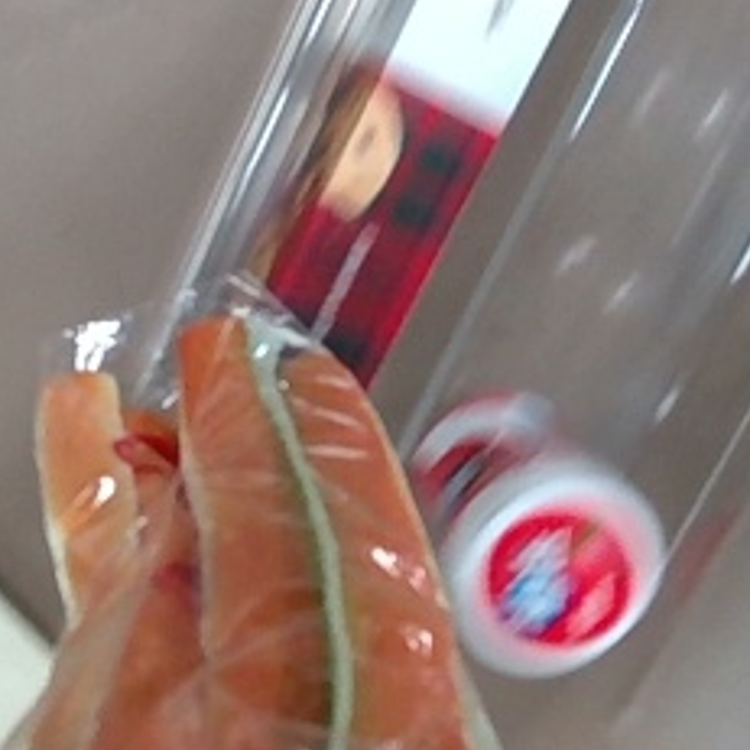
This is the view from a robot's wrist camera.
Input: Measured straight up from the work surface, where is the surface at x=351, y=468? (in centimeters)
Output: About 34.3 centimeters
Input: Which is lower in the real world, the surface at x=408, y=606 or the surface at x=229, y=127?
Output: The surface at x=229, y=127
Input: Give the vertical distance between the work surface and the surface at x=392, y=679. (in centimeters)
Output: About 37.1 centimeters
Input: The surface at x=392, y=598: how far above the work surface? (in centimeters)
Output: About 36.1 centimeters
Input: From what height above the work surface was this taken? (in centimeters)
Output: About 46.3 centimeters
